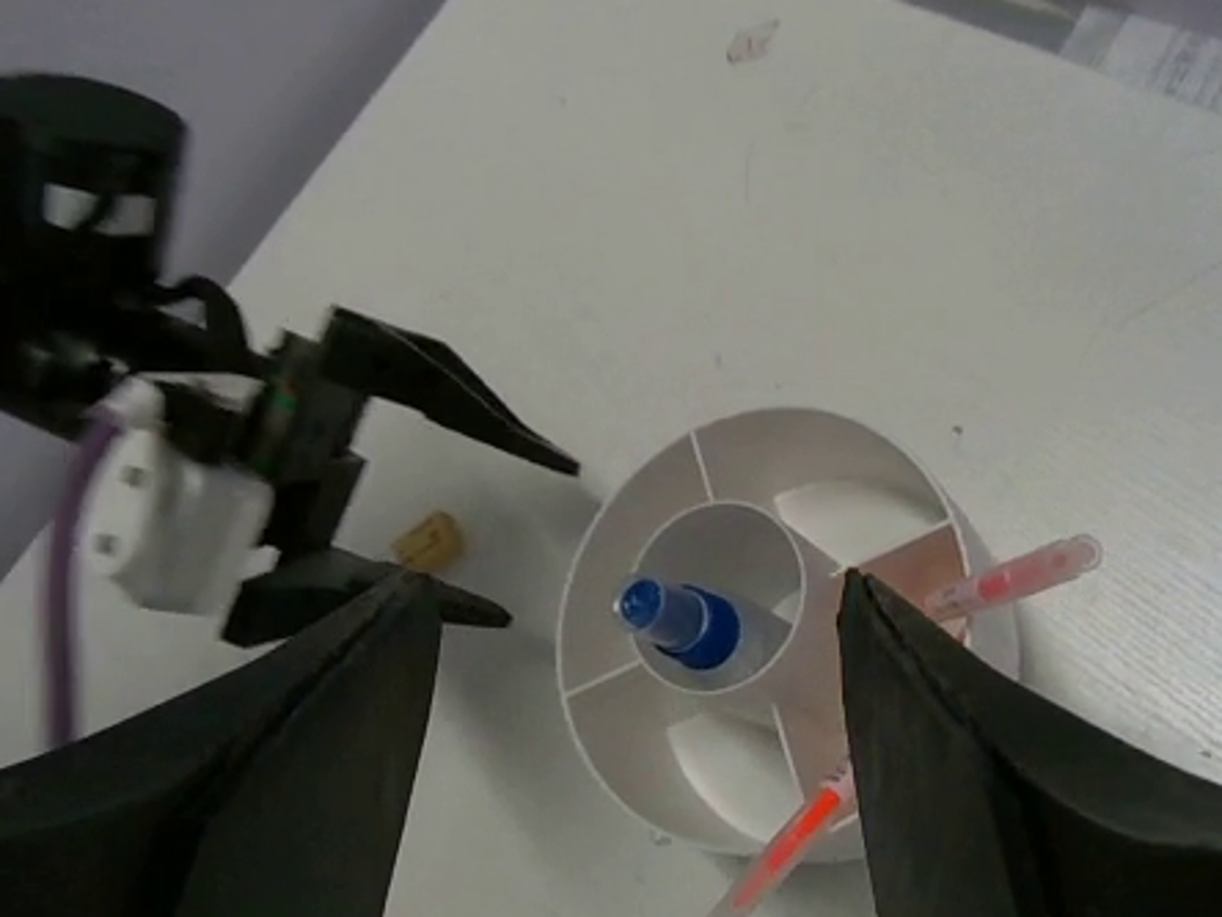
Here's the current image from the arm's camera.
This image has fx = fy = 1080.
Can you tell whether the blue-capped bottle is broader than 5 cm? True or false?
False

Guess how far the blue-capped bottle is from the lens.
Looks like 31.5 cm.

